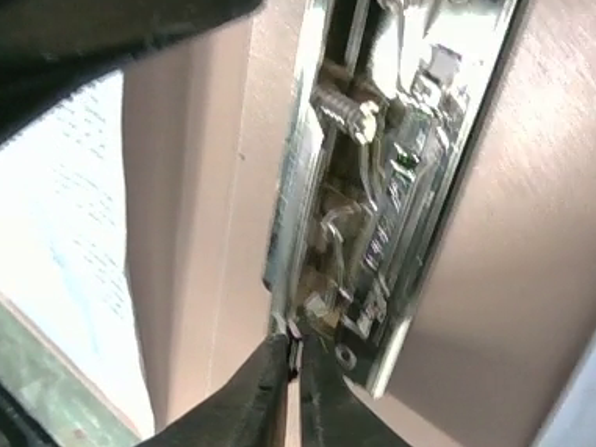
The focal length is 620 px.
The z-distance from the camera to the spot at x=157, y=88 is 16.7cm.
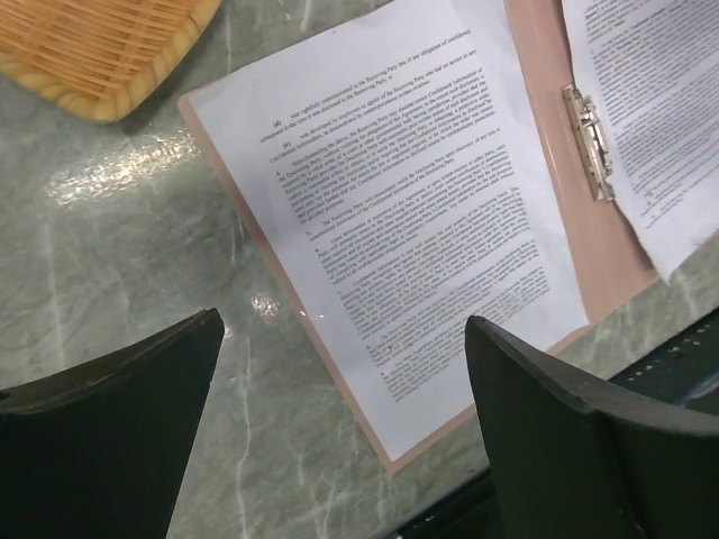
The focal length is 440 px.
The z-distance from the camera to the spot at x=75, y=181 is 24.1cm.
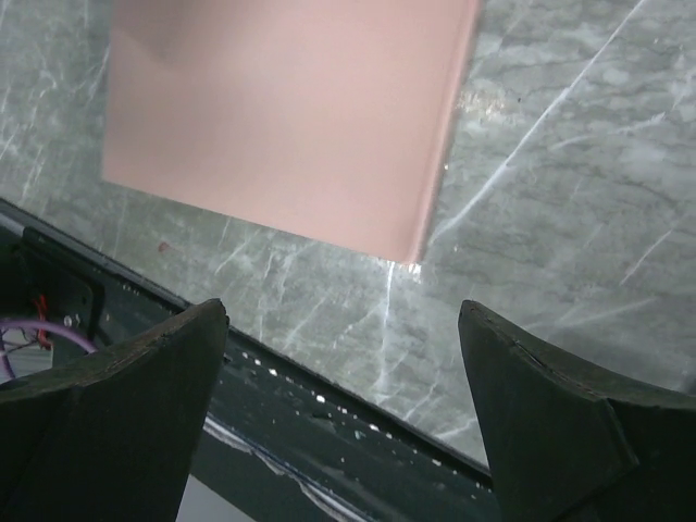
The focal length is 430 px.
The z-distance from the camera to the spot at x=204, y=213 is 29.8cm.
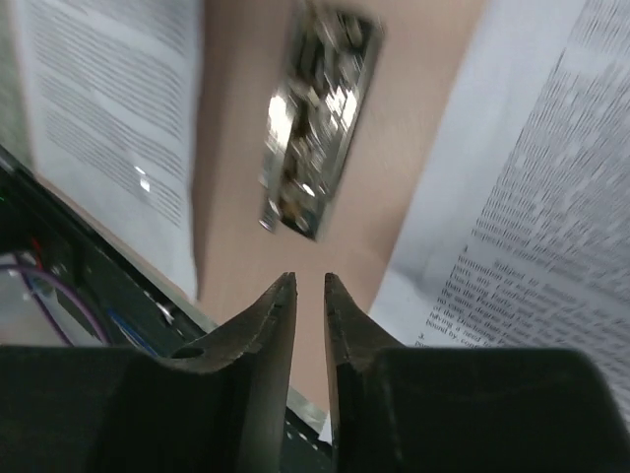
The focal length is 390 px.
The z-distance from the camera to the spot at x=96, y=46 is 23.6cm.
